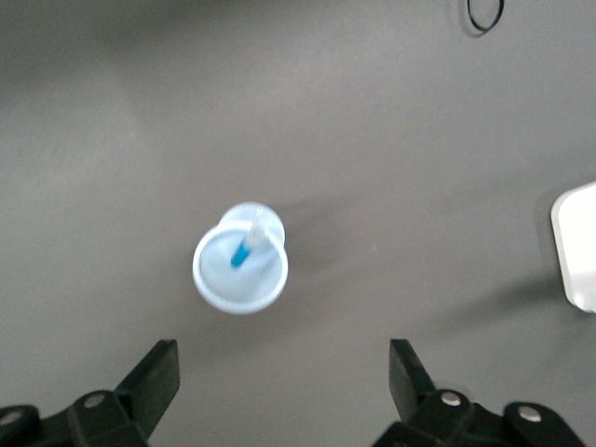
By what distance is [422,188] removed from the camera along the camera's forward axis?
1.437 ft

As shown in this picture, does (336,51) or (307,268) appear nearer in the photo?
(336,51)

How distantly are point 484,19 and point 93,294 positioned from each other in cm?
56.1

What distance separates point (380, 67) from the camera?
40.1 cm

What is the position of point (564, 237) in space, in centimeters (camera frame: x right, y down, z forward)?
(33.5, 1.5, 45.2)

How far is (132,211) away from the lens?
0.423 m

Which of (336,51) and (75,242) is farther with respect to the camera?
(75,242)

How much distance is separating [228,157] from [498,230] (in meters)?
0.349

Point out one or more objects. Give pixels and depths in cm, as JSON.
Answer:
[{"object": "blue cup", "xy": [219, 280], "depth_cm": 39.2}]

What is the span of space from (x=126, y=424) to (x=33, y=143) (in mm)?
426

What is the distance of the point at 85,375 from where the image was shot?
47.1cm

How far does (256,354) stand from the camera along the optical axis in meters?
0.479

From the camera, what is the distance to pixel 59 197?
41.4 centimetres

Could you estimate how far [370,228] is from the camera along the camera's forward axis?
446mm

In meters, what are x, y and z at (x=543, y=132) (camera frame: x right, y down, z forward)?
(0.293, -0.111, 0.430)

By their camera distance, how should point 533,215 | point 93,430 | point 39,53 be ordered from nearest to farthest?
point 93,430 < point 39,53 < point 533,215

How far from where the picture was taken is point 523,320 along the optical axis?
49.2cm

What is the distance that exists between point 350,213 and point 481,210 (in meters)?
0.167
